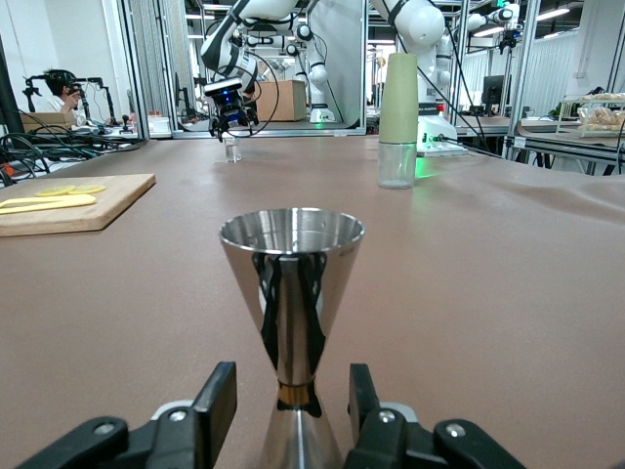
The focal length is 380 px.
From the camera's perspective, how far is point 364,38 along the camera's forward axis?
2.313 meters

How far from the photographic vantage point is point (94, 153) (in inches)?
50.24

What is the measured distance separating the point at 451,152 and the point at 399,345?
3.267 ft

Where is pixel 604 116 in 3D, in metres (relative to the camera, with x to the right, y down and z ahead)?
(1.316, -0.556, 1.709)

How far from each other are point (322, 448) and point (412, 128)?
634 millimetres

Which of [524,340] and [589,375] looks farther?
[524,340]

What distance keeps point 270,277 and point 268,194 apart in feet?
1.894

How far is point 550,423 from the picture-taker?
18.9 cm

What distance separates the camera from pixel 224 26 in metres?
1.095

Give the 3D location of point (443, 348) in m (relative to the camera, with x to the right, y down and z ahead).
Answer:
(0.085, 0.072, 0.249)

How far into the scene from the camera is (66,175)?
89.2cm

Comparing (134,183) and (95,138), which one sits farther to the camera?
(95,138)

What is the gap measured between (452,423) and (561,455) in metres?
0.107

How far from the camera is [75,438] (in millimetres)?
102

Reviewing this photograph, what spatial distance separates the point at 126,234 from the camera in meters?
0.474

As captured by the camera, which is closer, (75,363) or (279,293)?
(279,293)

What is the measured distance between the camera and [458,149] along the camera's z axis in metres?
1.133

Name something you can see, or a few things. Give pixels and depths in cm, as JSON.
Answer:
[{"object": "jigger", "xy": [290, 321], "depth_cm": 11.4}, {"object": "green-sleeved bottle", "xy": [398, 106], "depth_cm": 66.8}, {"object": "bench", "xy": [488, 274], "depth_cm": 35.5}]
